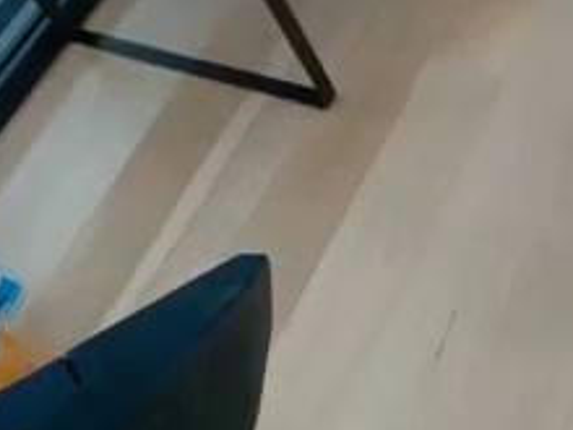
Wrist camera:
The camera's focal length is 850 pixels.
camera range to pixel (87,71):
54.8 centimeters
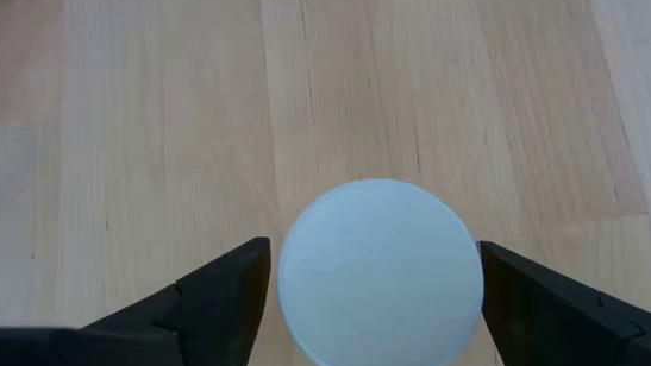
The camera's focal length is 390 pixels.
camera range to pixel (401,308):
8.1 centimeters
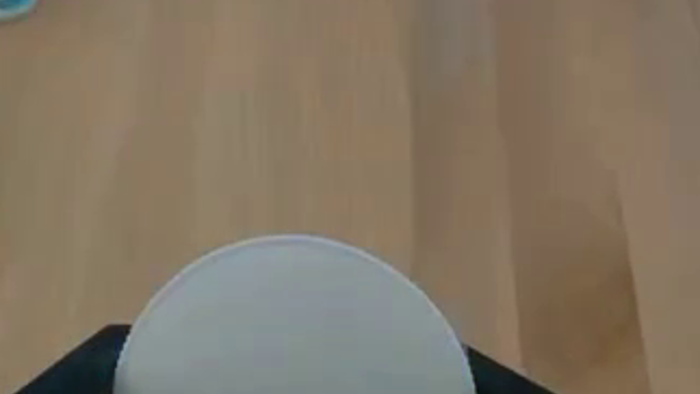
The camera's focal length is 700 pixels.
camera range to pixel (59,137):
20.8 centimeters
